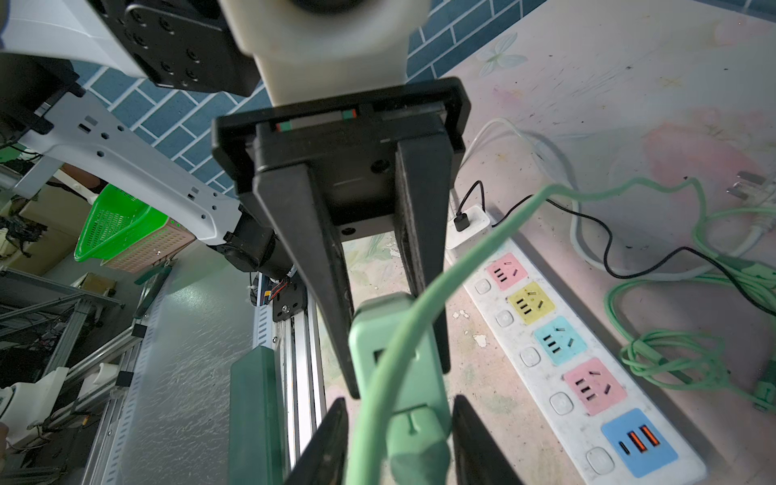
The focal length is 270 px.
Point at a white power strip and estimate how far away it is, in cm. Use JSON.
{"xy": [558, 348], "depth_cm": 26.2}
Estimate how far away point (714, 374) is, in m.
0.216
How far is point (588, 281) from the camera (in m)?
0.302
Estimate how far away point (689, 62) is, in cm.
36.1
